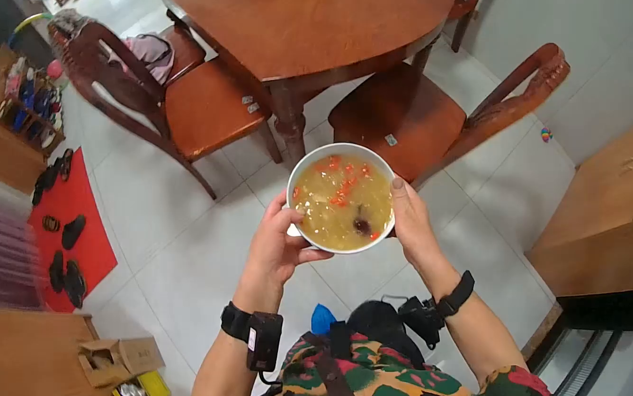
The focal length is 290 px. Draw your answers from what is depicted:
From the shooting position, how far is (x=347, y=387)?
271 mm

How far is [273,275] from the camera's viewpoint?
337 mm

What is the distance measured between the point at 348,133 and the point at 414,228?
69.7 cm

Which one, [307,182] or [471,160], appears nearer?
[307,182]

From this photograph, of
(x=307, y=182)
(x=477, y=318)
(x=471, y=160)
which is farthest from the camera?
(x=471, y=160)

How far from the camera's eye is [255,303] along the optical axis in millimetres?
322

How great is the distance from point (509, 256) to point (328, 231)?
1252mm

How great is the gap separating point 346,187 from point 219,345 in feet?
0.872

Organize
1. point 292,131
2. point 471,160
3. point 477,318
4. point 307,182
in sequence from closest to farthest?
point 477,318 < point 307,182 < point 292,131 < point 471,160

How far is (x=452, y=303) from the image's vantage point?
322mm

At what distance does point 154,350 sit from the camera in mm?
1132

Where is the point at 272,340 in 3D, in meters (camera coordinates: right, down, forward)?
(-0.049, 0.152, 0.284)

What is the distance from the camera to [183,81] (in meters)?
1.127

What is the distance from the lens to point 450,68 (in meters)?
1.662

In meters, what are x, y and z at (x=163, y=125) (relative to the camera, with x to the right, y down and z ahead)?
(-0.673, -0.311, 1.121)

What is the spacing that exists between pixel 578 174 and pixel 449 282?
6.476ft

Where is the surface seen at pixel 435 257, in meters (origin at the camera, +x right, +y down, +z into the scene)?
(0.148, 0.076, 0.337)

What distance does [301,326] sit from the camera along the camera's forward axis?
1.229 meters

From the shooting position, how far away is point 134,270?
1288 mm

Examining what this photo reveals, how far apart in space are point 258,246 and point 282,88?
22.14 inches

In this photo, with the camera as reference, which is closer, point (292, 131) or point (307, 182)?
point (307, 182)

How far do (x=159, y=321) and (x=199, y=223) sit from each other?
556 mm
